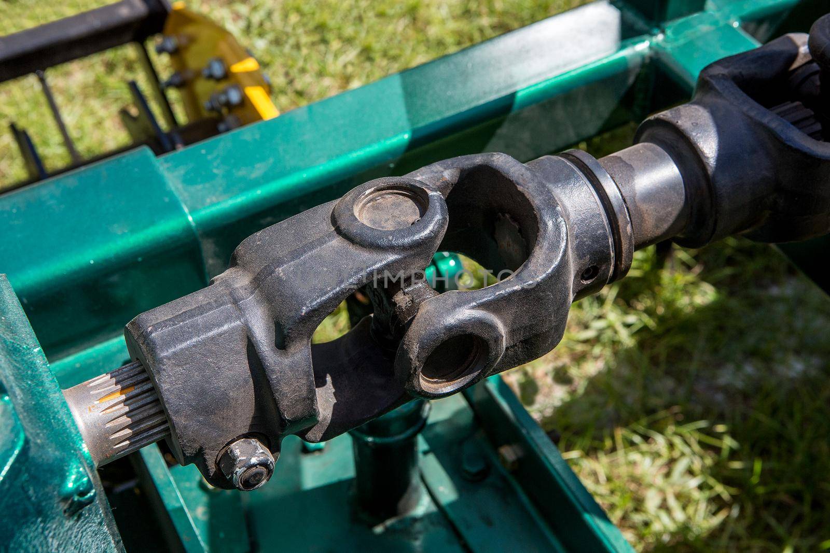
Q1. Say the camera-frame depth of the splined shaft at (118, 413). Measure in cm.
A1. About 63.6 centimetres.

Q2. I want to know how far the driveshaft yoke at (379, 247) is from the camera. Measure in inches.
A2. The driveshaft yoke at (379, 247) sits about 24.8 inches away.

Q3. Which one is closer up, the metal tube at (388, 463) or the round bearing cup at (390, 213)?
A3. The closer one is the round bearing cup.

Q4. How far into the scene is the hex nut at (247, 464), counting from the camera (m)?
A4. Maybe 0.635 metres.

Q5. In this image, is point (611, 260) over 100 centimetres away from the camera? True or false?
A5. False

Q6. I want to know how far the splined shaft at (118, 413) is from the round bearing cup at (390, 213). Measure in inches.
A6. 6.7 inches or so.

